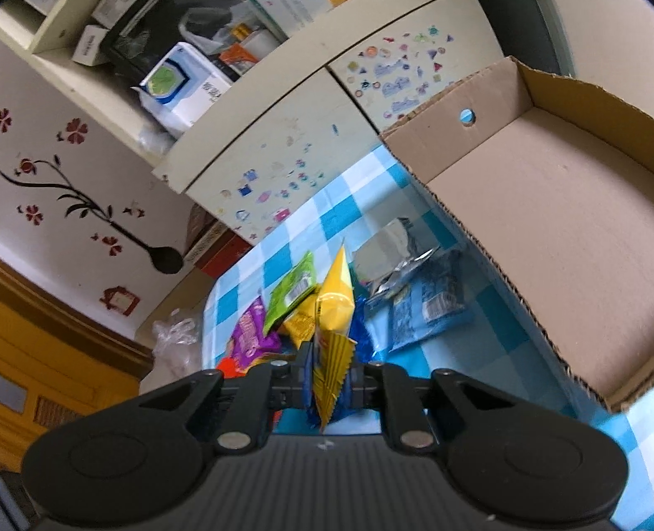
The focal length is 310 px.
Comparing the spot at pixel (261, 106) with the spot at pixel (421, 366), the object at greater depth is the spot at pixel (261, 106).
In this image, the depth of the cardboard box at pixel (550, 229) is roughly 19 cm.
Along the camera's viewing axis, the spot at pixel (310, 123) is 38 cm out.
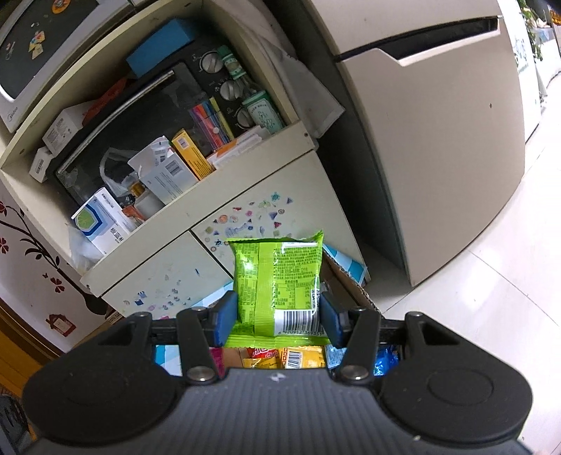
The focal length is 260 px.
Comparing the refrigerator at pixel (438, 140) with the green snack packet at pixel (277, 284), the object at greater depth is the refrigerator.
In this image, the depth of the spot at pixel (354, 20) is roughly 25 cm.
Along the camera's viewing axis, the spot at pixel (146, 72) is 37 cm out.
